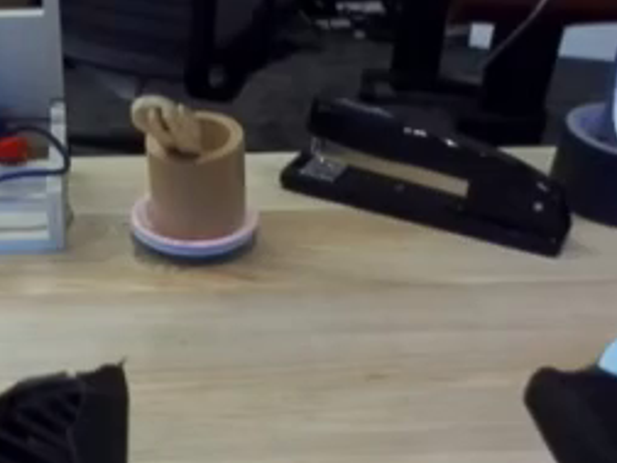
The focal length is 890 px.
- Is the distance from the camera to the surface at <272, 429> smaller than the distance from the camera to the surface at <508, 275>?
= yes
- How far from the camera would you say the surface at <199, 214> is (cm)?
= 53.6
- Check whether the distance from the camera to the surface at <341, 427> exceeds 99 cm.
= no
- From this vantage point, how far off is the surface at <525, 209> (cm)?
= 58.3
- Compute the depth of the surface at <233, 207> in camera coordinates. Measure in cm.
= 55.1
